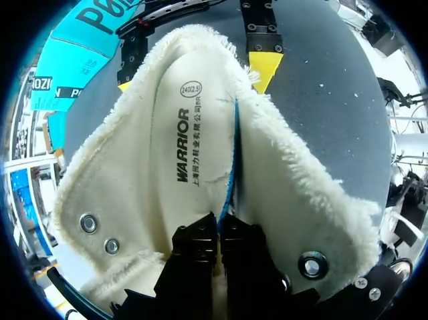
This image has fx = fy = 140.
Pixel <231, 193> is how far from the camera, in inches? 4.0 in.
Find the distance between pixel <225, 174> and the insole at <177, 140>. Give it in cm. 4.1 cm.
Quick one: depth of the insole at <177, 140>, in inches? 3.7 in.
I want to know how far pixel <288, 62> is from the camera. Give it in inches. 3.4 in.
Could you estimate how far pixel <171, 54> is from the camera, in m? 0.075 m.
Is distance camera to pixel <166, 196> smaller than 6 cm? No.
